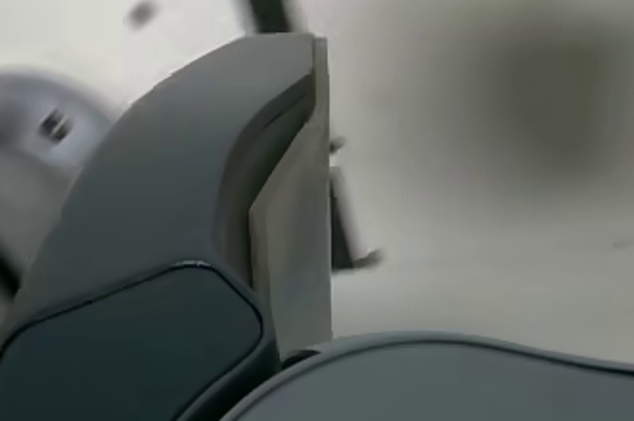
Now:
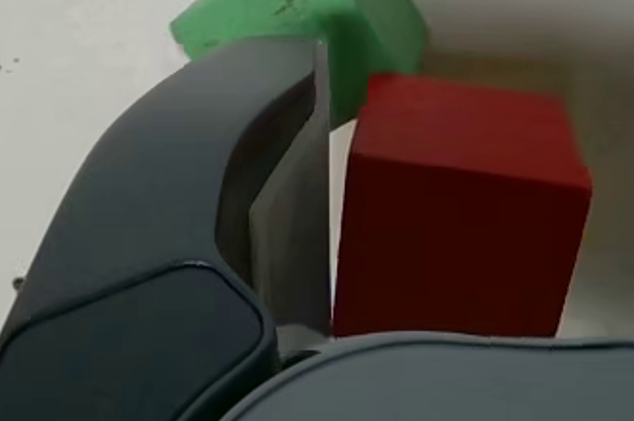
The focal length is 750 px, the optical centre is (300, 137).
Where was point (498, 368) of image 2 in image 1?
on the gripper
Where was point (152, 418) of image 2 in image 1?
on the gripper
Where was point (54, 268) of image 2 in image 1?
on the gripper
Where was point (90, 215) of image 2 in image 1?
on the gripper
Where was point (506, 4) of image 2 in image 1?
out of view
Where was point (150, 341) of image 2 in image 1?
on the gripper
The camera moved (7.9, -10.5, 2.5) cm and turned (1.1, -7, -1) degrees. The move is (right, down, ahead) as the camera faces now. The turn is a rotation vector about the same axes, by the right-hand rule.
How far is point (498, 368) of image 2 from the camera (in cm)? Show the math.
In image 1: it moves with the camera, so can't triangulate
Depth by eye ≈ 6.0 cm
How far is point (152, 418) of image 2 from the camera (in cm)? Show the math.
In image 1: it moves with the camera, so can't triangulate
Depth by eye ≈ 6.3 cm
